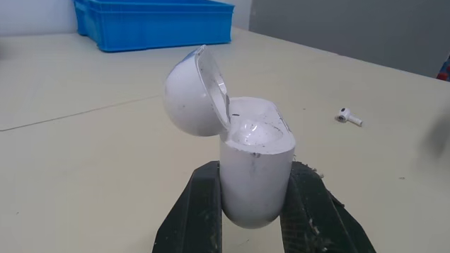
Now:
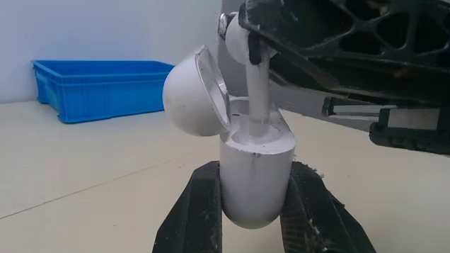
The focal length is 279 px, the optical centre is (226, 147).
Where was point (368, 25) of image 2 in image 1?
moved
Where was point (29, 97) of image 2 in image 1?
[68, 29]
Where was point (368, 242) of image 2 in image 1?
on the gripper
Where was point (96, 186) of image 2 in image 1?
[134, 109]
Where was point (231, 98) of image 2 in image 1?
on the gripper
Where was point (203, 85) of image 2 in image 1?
moved
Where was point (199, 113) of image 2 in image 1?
moved
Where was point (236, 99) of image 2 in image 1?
on the gripper
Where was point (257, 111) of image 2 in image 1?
moved
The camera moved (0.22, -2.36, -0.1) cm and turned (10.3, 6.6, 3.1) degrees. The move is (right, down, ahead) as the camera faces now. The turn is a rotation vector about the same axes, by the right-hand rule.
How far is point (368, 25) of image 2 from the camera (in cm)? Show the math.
In image 1: it moved, so can't triangulate
Estimated depth: about 6.2 cm
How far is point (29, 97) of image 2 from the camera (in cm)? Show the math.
In image 1: (68, 29)
Lens distortion: small
With the camera's turn undone = (68, 29) rotated by (-10.3, -6.6, -3.1) degrees = (28, 88)
Disparity in y = 88 - 97 = -9 px, too small to triangulate
Estimated depth: about 57.9 cm
